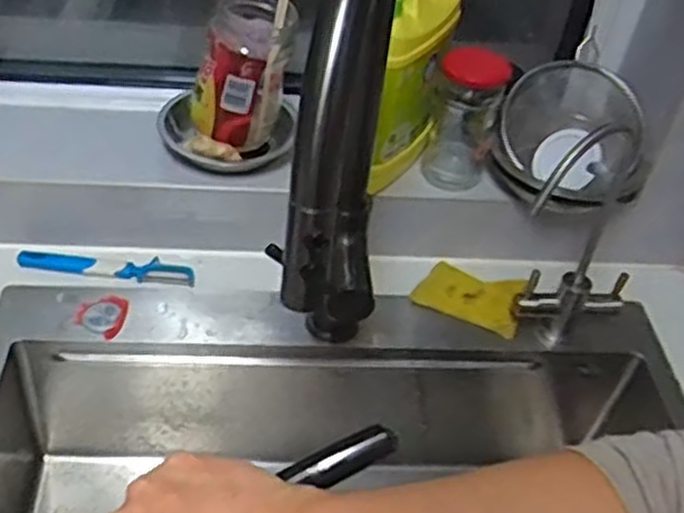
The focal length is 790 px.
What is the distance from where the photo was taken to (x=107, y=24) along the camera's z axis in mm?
1215

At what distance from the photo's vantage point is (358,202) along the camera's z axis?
2.300ft

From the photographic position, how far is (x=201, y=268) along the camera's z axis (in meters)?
0.849

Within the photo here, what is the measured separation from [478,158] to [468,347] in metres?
0.197

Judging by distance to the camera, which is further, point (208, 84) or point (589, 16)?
point (589, 16)

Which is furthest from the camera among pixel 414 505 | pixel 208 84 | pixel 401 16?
pixel 208 84

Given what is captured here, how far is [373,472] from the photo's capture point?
0.913 m

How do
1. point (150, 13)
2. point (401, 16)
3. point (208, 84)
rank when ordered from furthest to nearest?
point (150, 13) > point (208, 84) > point (401, 16)

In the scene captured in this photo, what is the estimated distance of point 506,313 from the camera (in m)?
0.831

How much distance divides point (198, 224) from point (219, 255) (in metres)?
0.041

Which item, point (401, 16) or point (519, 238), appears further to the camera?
point (519, 238)

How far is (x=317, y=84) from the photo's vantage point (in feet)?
1.378

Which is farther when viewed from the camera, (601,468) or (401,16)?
(401,16)

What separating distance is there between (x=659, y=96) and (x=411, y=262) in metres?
0.400

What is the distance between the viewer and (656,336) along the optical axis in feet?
2.863

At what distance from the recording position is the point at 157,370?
79.8 centimetres

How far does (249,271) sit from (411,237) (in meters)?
0.181

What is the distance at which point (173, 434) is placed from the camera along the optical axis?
860 mm

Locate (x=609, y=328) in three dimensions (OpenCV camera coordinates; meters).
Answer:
(0.277, 0.074, 0.841)

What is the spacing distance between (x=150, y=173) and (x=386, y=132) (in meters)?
0.243

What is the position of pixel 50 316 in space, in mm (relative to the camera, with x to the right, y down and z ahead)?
(-288, 60, 770)

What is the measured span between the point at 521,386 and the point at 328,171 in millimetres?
536

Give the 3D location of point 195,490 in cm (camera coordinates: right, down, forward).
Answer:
(-6.2, 9.8, 33.0)
